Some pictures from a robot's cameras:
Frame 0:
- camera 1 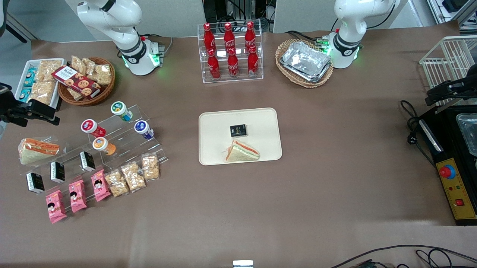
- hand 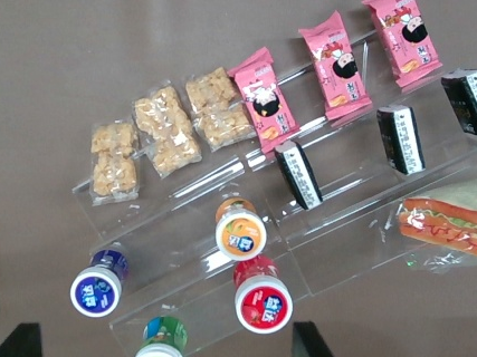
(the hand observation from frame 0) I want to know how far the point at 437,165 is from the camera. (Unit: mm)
642

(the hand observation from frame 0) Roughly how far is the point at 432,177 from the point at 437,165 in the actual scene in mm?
23

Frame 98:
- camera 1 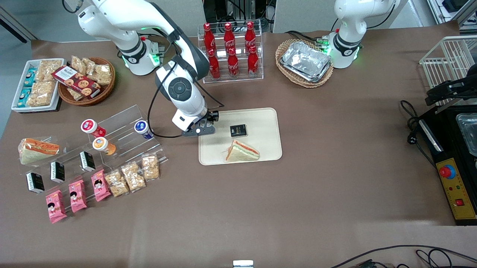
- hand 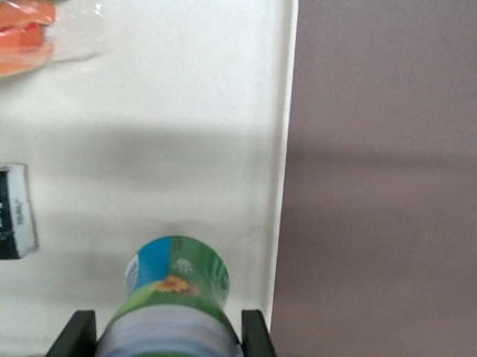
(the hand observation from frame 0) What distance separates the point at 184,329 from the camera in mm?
505

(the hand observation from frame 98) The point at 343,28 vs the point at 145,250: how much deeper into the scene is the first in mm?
38

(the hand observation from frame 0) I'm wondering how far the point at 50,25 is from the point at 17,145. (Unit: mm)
181

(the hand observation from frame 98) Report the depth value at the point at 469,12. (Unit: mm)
245

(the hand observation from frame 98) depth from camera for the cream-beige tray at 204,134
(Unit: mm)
253

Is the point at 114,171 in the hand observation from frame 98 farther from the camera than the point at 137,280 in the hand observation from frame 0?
no

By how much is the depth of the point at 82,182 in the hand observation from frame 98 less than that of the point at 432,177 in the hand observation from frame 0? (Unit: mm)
374

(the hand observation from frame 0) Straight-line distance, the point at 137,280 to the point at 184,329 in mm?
172

